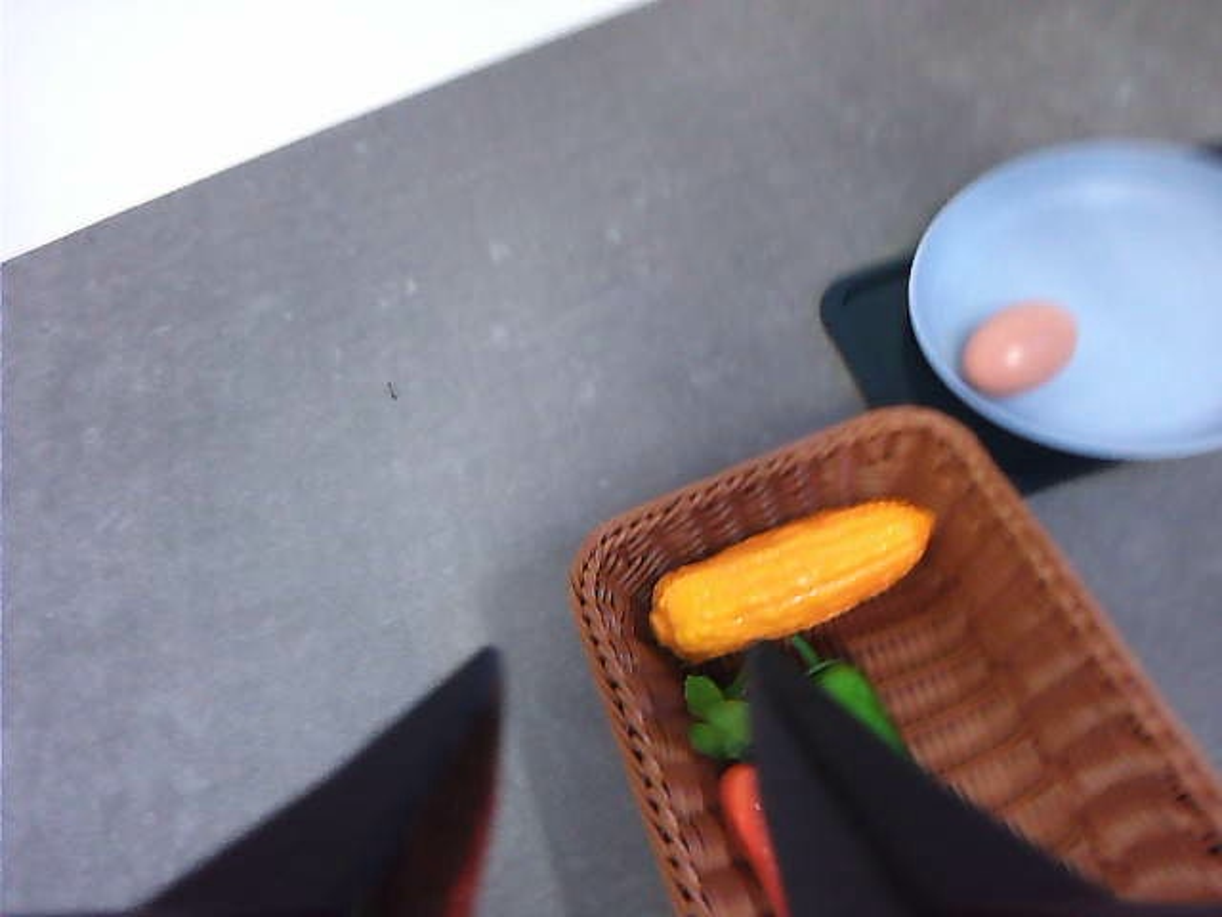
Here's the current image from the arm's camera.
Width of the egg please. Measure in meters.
0.044
